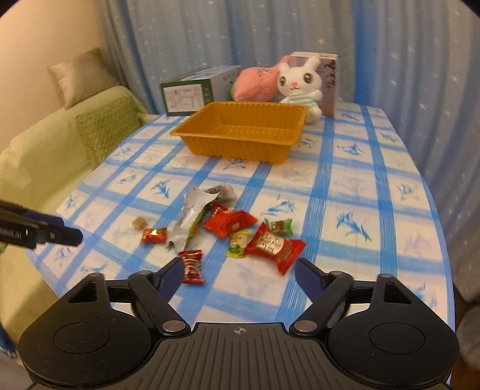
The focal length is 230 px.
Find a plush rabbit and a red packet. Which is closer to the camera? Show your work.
Plush rabbit: at (300, 83), depth ≈ 49.2 cm
Red packet: at (232, 221), depth ≈ 31.5 cm
Comparison: 31.5 < 49.2
Answer: red packet
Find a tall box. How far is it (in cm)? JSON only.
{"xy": [190, 91], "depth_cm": 63.3}
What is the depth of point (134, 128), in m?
1.259
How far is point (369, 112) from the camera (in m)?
0.612
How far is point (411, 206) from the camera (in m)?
0.314
